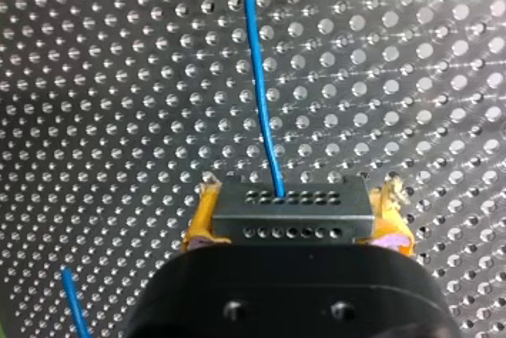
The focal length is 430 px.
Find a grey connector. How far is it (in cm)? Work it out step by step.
Position in the image: (290, 204)
Edge pixels: (214, 209), (371, 209)
Span in the image = 371 - 214 = 157 px
Actual span: about 4.4 cm
Depth = focal length * actual span / span in the image = 430 * 4.4 / 157 = 12.1 cm
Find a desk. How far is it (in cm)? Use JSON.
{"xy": [491, 107], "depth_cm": 25.8}
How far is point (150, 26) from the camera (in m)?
0.306
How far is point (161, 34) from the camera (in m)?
0.305
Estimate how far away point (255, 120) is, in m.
0.305
